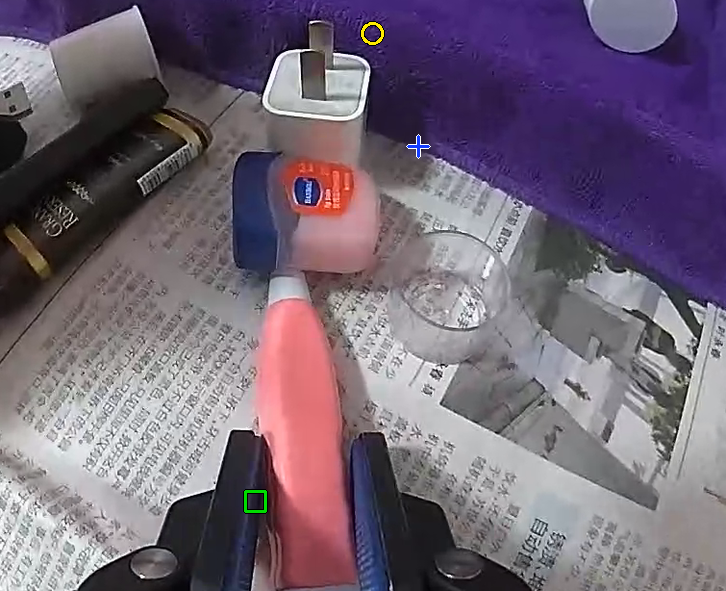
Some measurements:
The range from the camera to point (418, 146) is 17.2 centimeters.
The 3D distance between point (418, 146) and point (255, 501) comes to 11.5 centimeters.
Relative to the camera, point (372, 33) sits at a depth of 14.7 centimeters.
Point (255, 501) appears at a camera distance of 9.5 centimeters.
